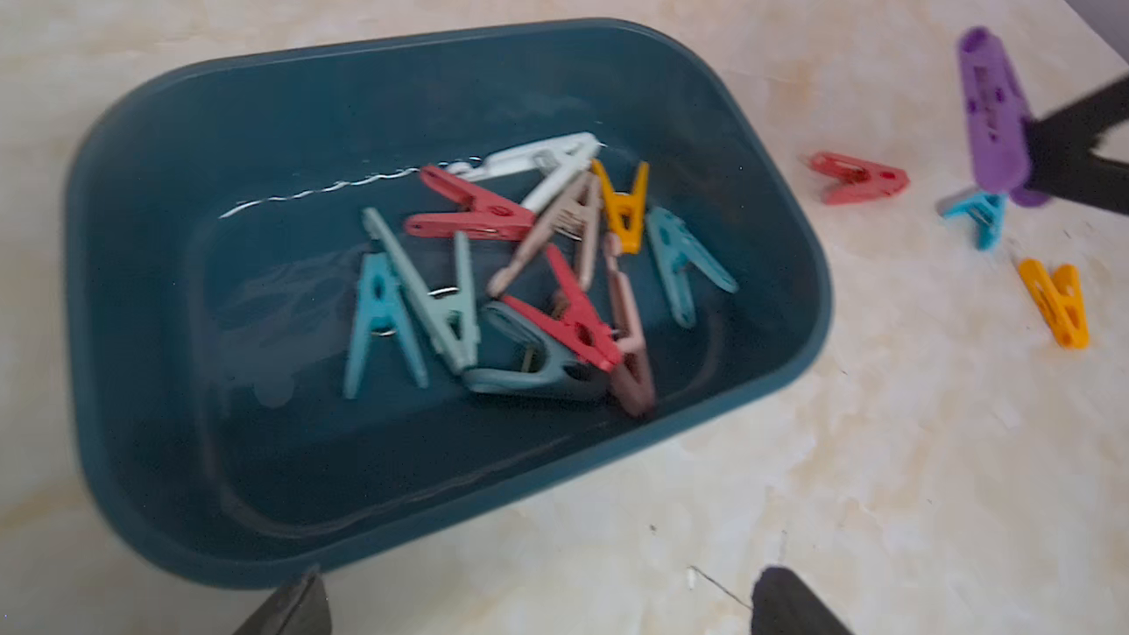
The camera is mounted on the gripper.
- The storage box @ (139, 320) width in millimetres?
- Probably around 164 mm.
- depth from camera for the dozen clothespins @ (559, 265)
Report lengths in millimetres.
- About 242 mm.
- Give me the depth of the storage box @ (139, 320). Report lengths in millimetres.
- It's about 193 mm away.
